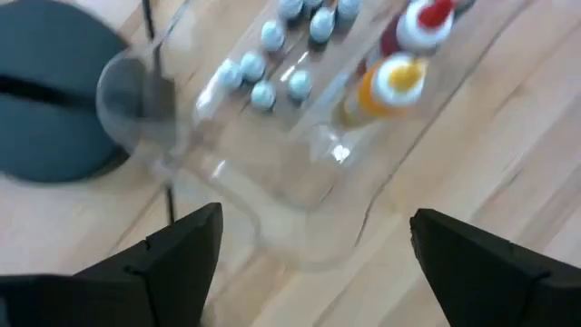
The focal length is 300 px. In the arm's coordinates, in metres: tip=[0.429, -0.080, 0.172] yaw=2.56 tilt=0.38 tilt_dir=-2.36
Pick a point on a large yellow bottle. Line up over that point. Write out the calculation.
Large yellow bottle: at (386, 92)
Where the gripper would land: (290, 191)
Offset right in the image ~ 0.048 m
Offset up in the image ~ 0.062 m
Image right, in the arm's axes = (cos(yaw), sin(yaw)) = (cos(2.56), sin(2.56)) = (-0.836, 0.549)
Image up, in the arm's axes = (-sin(yaw), cos(yaw)) = (-0.549, -0.836)
Move = offset right * image right + offset up * image up = 0.048 * (-0.836, 0.549) + 0.062 * (-0.549, -0.836) = (-0.074, -0.025) m
Goal = tip + move = (0.429, -0.080) + (-0.074, -0.025) = (0.355, -0.105) m
Distance to move = sqrt((-0.074)**2 + (-0.025)**2) = 0.078 m
Lined up before moving (within 0.02 m)? 0.078 >= 0.02, so no
